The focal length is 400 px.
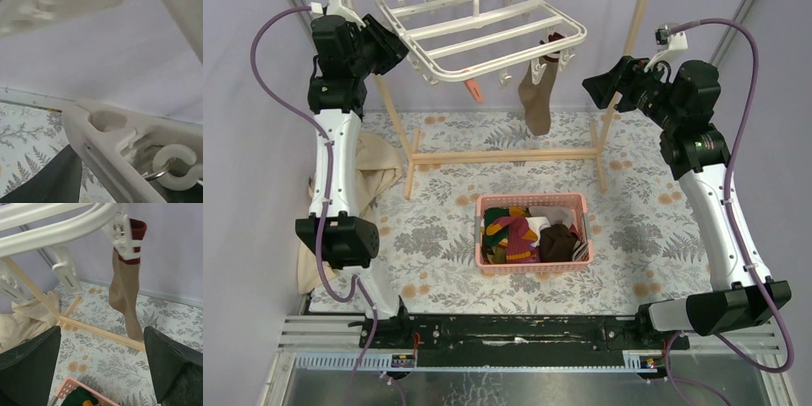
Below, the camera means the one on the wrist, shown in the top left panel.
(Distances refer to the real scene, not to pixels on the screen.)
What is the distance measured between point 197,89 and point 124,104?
0.474 ft

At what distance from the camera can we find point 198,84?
2.431 ft

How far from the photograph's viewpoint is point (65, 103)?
70.9 centimetres

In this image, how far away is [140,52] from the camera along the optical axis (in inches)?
23.99

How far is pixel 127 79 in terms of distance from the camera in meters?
0.678

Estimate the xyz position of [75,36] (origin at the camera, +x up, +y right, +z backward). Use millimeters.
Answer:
(91, -35, -550)

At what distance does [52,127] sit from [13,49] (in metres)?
0.164

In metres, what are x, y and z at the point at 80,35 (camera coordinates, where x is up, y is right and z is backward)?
(0.091, -0.029, -0.548)

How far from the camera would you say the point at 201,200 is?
0.089m

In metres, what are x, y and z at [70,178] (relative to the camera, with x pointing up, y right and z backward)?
(-0.026, -0.010, -0.133)

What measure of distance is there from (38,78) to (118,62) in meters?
0.132

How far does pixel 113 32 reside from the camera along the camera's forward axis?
55.3 cm

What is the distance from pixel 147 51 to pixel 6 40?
211 millimetres

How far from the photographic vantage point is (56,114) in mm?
684

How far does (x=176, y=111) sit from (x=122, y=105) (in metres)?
0.136

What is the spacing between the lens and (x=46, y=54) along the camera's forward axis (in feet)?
1.900

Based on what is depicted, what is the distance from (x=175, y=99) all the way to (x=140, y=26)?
0.274 m

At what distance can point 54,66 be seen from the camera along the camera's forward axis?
610 mm
